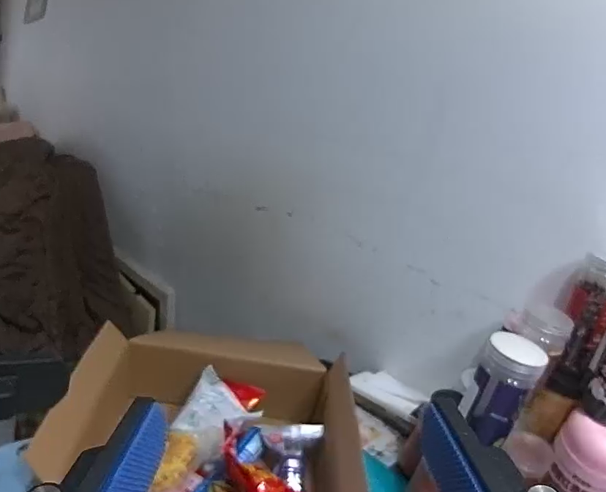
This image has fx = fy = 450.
What distance is the spot at x=388, y=481 from the camera at?
A) 930 millimetres
B) 471 millimetres
Answer: B)
Compute the depth of the spot at x=366, y=485 in camera coordinates.
A) 516 millimetres
B) 310 millimetres
Answer: B)
Determine whether the spot at x=276, y=243 or the spot at x=287, y=452 is closer to the camera.
A) the spot at x=276, y=243
B) the spot at x=287, y=452
Answer: B)
How far off is the spot at x=520, y=170 from whoever took this picture?
A) 500 millimetres
B) 293 millimetres
Answer: A)
Give the depth of the spot at x=6, y=86 relative to the camera.
A) 557 millimetres
B) 1942 millimetres
C) 3627 millimetres
D) 1040 millimetres
Answer: B)
please estimate depth for the spot at x=288, y=296
A) 1378 millimetres
B) 778 millimetres
Answer: B)
How long would a straight line from the spot at x=287, y=452 to the spot at x=388, y=481 be?
A) 92 millimetres
B) 148 millimetres
Answer: B)
